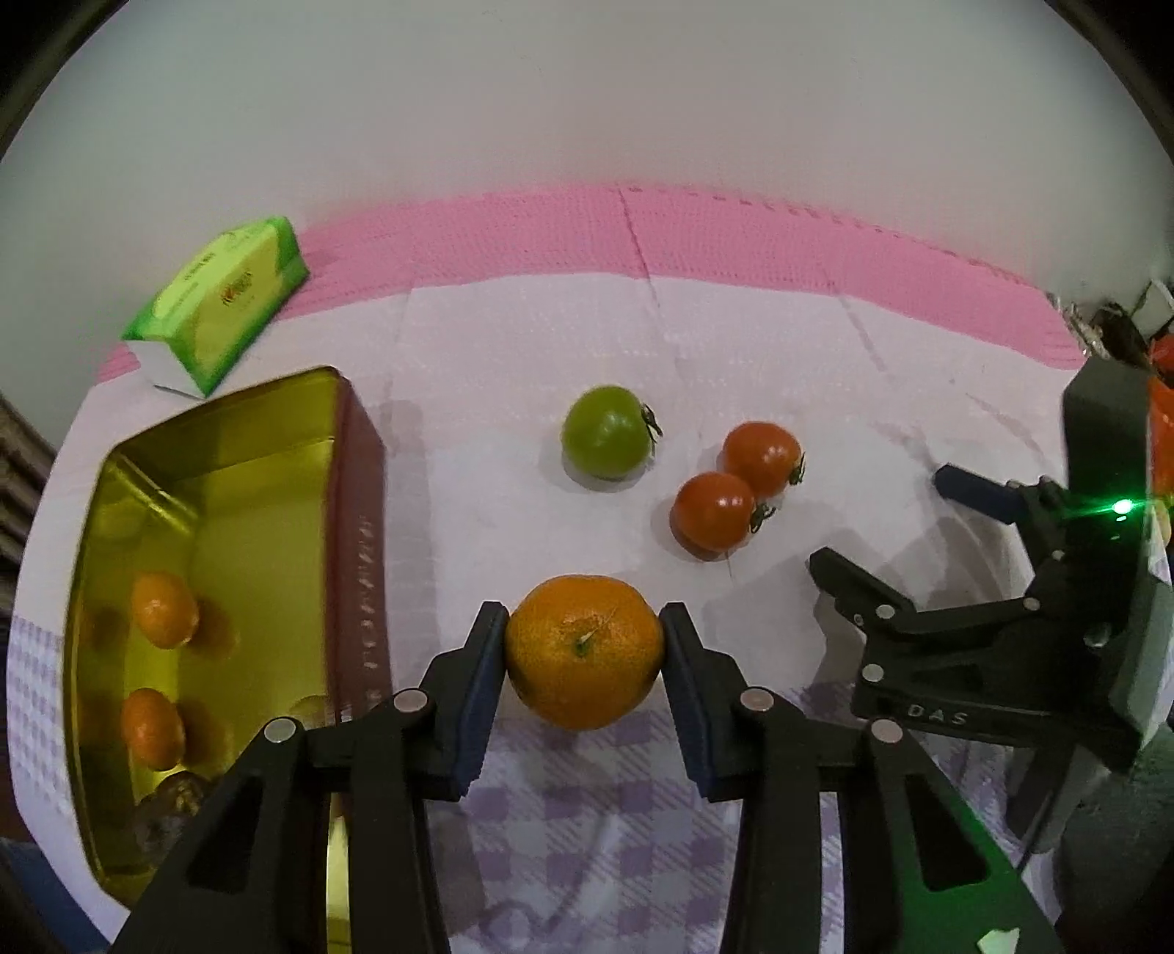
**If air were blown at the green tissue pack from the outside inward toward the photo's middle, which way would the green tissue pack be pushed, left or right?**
right

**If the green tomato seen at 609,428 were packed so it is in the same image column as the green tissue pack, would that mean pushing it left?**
yes

